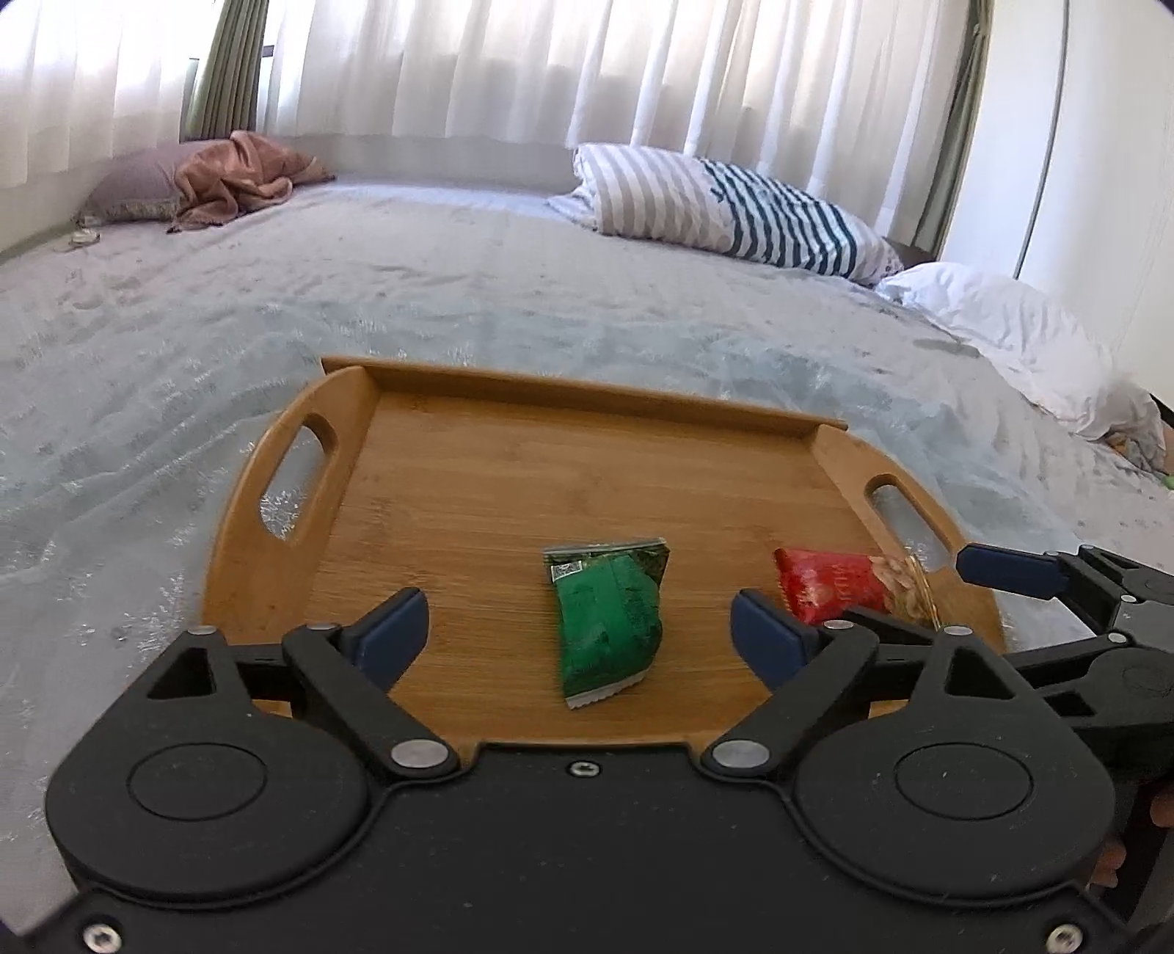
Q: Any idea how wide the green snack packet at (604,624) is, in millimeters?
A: Probably around 38 millimeters.
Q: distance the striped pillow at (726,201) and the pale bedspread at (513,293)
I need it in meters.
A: About 0.817 meters.
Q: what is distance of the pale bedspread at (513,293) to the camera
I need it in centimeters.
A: Around 56.9 centimeters.
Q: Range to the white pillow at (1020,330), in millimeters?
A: Approximately 910 millimeters.
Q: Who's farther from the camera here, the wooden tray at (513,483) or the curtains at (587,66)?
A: The curtains, I'd say.
